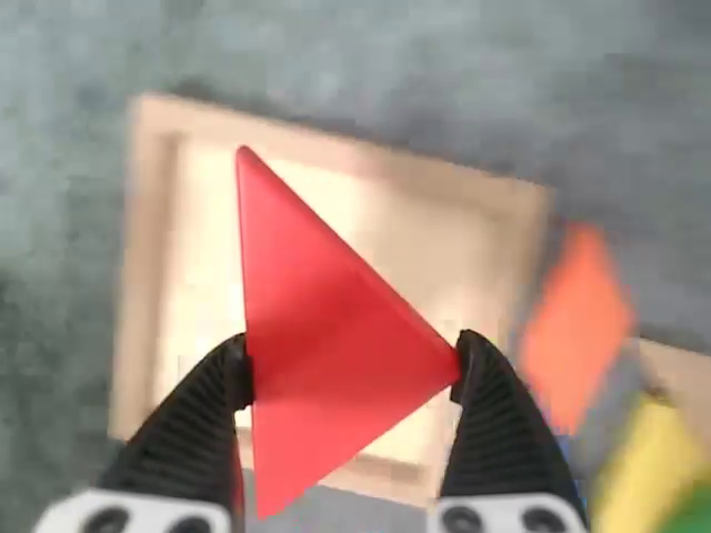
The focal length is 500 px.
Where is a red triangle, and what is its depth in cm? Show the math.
Location: (306, 301)
Opposite edges: (247, 331), (422, 319)
Size in pixels = √((422 − 247)² + (331 − 319)²) = 175 px
Actual size ≈ 3.9 cm
Depth = focal length × actual size ÷ size in pixels = 500 × 3.9 ÷ 175 = 11.1 cm
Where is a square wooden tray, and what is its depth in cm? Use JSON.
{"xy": [142, 289], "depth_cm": 17.0}
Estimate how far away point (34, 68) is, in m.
0.158
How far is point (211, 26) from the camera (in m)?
0.151
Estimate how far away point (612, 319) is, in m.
0.166
